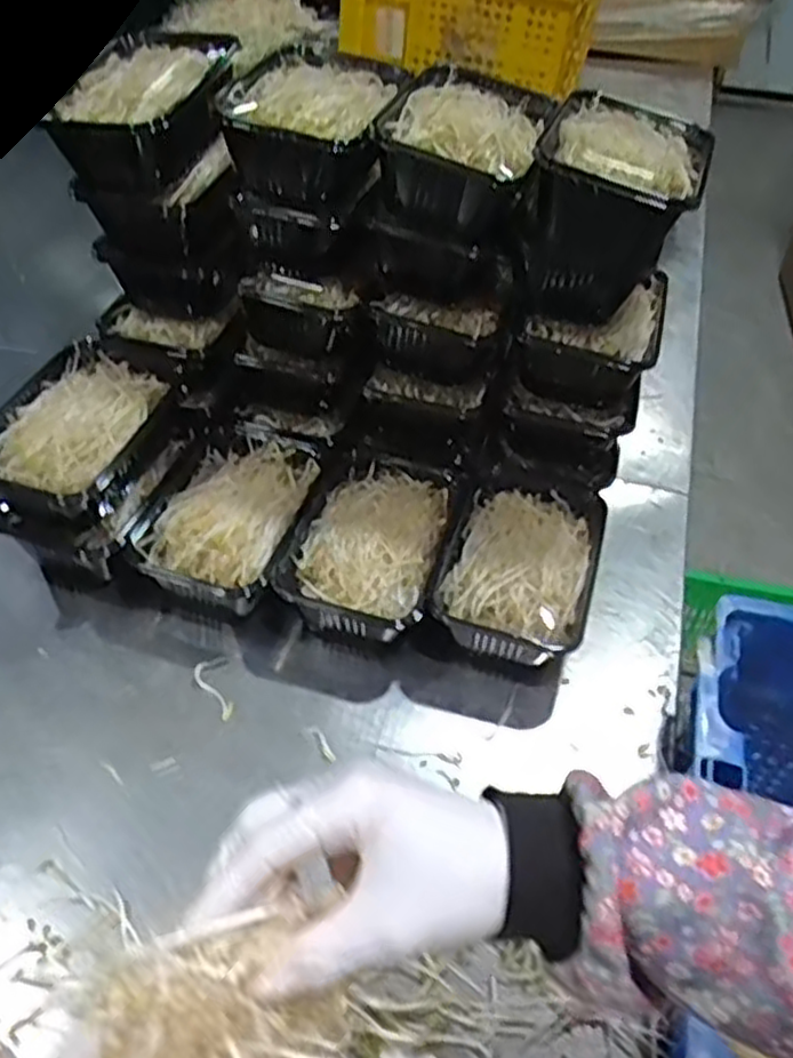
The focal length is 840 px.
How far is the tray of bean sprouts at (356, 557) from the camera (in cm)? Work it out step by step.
Opposite edges: (397, 457), (333, 633)
Actual size ≈ 16.1 cm
Size in pixels = √((397 - 333)² + (633 - 457)²) = 187 px
Distance from the camera = focal length · actual size / size in pixels = 840 · 16.1 / 187 = 72.3 cm
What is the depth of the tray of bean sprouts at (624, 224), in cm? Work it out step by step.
Opposite edges: (642, 107), (574, 321)
Actual size ≈ 17.8 cm
Size in pixels = √((642 - 574)² + (321 - 107)²) = 225 px
Distance from the camera = focal length · actual size / size in pixels = 840 · 17.8 / 225 = 66.5 cm
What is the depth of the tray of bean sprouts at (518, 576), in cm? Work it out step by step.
Opposite edges: (559, 485), (520, 664)
Actual size ≈ 15.5 cm
Size in pixels = √((559 - 520)² + (664 - 485)²) = 183 px
Distance from the camera = focal length · actual size / size in pixels = 840 · 15.5 / 183 = 71.1 cm
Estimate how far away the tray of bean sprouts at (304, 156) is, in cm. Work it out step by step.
Opposite edges: (217, 101), (391, 100)
Actual size ≈ 14.2 cm
Size in pixels = √((391 - 217)² + (101 - 100)²) = 174 px
Distance from the camera = focal length · actual size / size in pixels = 840 · 14.2 / 174 = 68.6 cm
